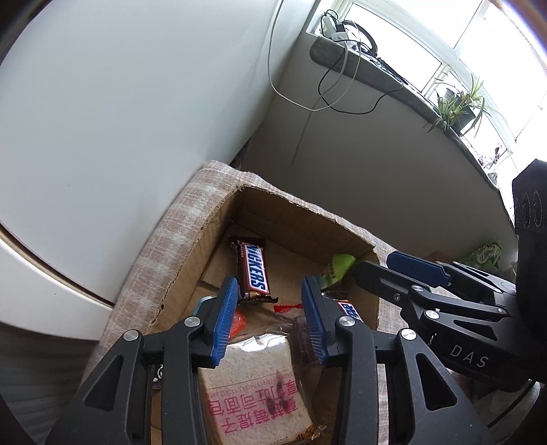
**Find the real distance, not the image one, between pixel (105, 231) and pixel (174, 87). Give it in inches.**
5.0 in

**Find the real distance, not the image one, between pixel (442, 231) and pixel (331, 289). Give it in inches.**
31.7 in

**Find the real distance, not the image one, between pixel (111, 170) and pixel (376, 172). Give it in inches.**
27.0 in

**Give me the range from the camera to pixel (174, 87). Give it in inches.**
5.1 in

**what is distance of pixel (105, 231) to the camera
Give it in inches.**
5.0 in

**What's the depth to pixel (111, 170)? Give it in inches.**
4.3 in

